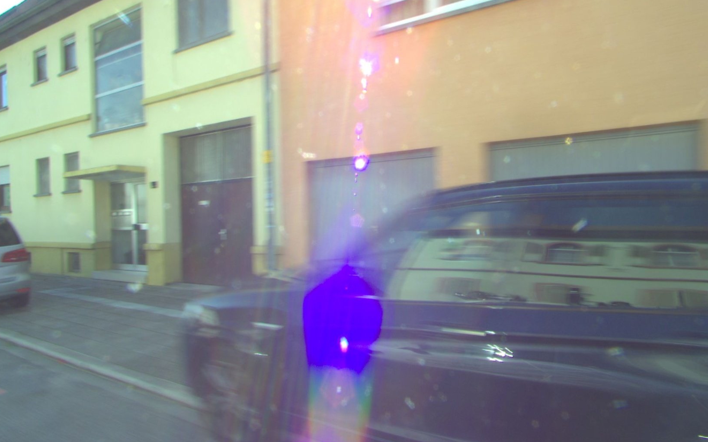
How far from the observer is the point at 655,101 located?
15.9 ft

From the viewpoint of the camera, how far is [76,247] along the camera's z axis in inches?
429

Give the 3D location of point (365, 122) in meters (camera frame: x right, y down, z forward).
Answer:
(0.17, -1.49, 6.71)

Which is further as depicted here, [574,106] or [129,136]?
[129,136]

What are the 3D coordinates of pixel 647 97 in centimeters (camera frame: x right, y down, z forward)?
(335, -135, 490)

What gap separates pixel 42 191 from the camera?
12053 millimetres

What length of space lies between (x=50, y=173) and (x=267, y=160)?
28.0 feet

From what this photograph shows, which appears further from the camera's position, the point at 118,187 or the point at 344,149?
the point at 118,187

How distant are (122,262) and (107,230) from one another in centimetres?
92

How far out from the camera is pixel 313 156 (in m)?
7.19

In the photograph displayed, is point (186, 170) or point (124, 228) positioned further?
point (124, 228)

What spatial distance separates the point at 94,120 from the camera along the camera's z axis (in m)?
10.6

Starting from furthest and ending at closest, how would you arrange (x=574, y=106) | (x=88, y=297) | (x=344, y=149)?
(x=88, y=297) > (x=344, y=149) > (x=574, y=106)

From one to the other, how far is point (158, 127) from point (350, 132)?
16.2 feet

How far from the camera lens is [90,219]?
1069 cm

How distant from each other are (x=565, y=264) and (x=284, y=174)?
6.14 m

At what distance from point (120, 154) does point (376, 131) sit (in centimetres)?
681

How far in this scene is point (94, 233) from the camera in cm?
1059

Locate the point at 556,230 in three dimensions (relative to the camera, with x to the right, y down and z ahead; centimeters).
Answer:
(89, 4, 187)

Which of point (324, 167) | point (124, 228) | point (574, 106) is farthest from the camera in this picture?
point (124, 228)

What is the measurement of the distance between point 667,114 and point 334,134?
4.43 meters

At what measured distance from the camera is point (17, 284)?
6.79 metres

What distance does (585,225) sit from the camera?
1.74 m
